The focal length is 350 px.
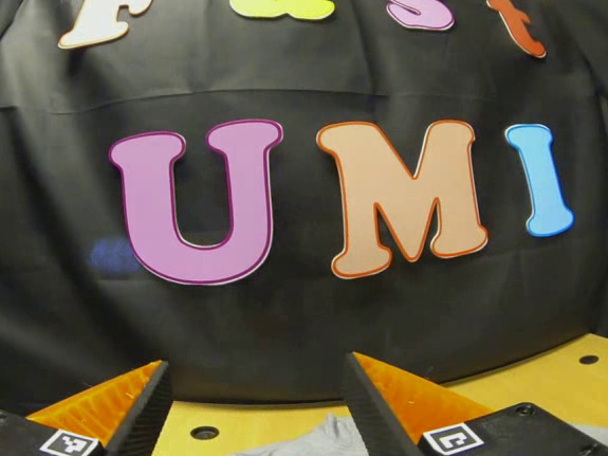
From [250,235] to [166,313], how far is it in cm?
23.0

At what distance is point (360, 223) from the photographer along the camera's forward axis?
60.0 cm

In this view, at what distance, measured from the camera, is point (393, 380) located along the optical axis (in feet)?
0.401

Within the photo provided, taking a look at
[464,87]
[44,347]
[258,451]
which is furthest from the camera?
[464,87]

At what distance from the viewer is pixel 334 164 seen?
0.605 meters

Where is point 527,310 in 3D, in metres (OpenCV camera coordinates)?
(0.478, 0.200, 0.584)

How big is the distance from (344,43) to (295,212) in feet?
1.397

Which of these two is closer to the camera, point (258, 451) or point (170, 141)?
point (258, 451)

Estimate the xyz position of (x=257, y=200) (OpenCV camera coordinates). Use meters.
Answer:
(-0.080, -0.054, 0.581)

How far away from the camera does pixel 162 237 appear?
56.2 centimetres

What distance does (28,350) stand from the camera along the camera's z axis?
0.477 meters

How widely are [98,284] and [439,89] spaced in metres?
0.826

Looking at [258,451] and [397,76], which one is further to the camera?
[397,76]

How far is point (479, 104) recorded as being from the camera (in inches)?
25.12

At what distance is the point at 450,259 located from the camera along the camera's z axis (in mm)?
607

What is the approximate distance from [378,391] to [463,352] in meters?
0.607

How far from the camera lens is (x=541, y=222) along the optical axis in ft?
2.014

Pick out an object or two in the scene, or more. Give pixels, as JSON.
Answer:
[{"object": "worktop", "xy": [593, 380]}]
